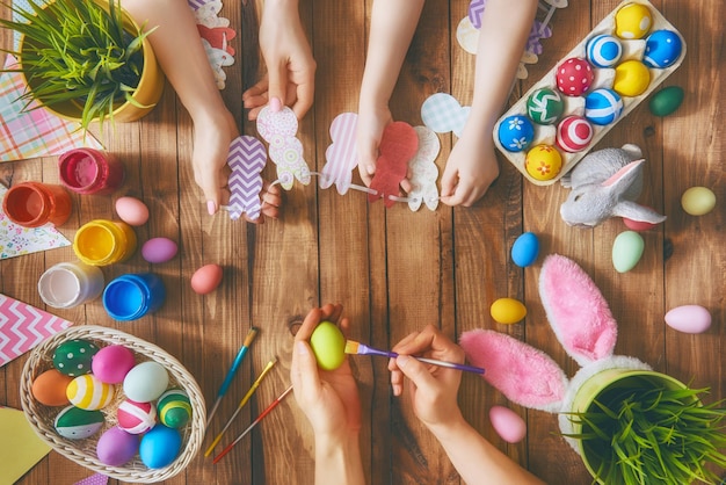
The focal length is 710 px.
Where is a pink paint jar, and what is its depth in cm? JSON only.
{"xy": [91, 171], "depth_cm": 79.6}
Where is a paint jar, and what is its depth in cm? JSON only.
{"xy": [70, 284], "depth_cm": 79.3}
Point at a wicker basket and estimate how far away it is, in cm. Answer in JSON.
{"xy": [89, 443], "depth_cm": 80.1}
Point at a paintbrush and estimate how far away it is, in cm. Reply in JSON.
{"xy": [392, 355], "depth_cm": 77.0}
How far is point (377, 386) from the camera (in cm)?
81.9
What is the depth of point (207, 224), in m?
0.82
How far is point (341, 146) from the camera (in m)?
0.82
